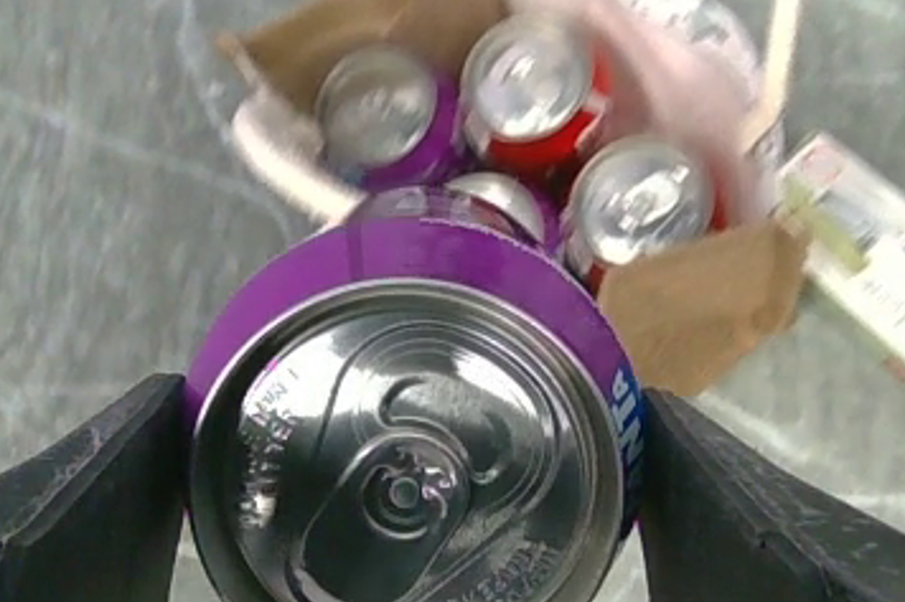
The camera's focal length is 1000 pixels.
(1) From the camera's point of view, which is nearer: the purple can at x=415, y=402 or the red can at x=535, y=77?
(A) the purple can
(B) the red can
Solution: (A)
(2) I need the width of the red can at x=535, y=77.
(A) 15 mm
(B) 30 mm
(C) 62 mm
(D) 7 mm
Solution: (C)
